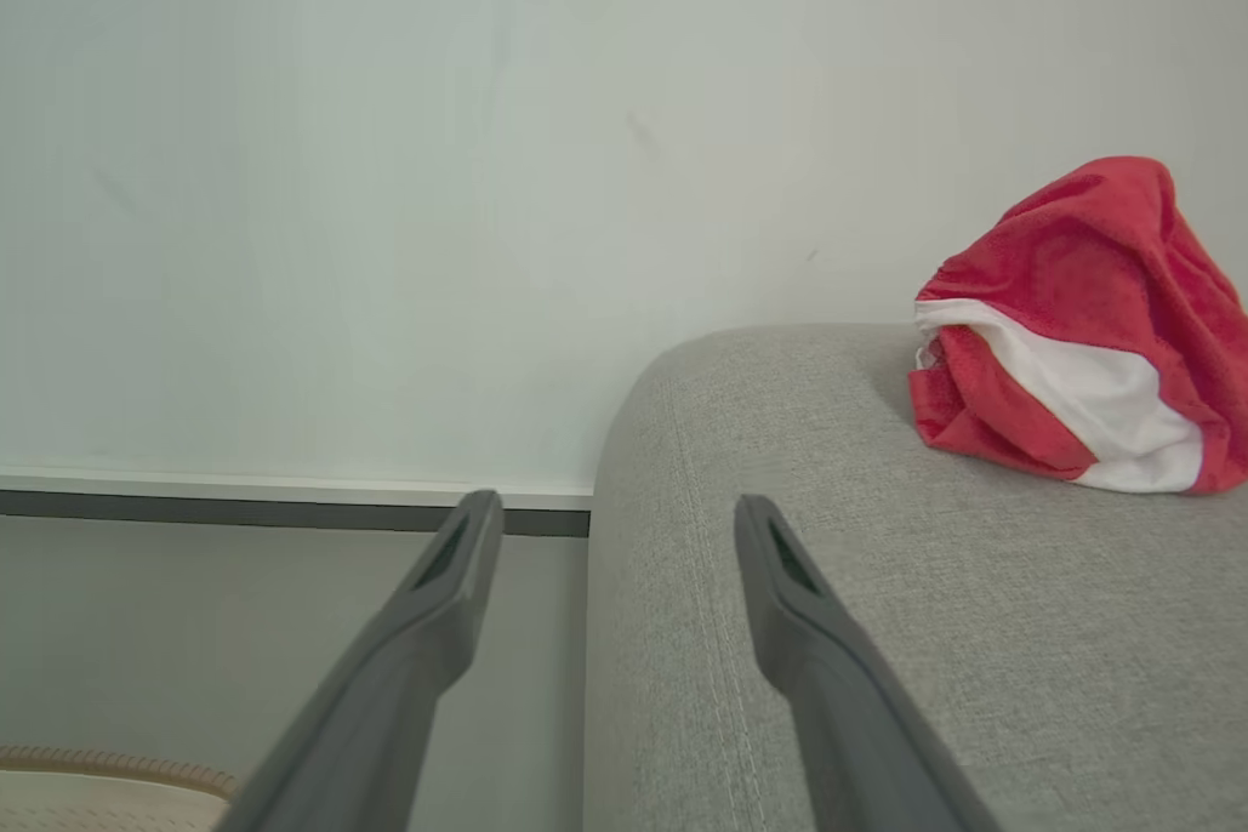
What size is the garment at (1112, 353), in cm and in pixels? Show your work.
Physical size ≈ 13.0 cm
Opposite edges: (954, 452), (1229, 281)
Size in pixels = sqrt((1229 - 954)^2 + (452 - 281)^2) = 324 px
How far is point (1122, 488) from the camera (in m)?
0.226
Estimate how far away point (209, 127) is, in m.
0.428
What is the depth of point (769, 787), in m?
0.167
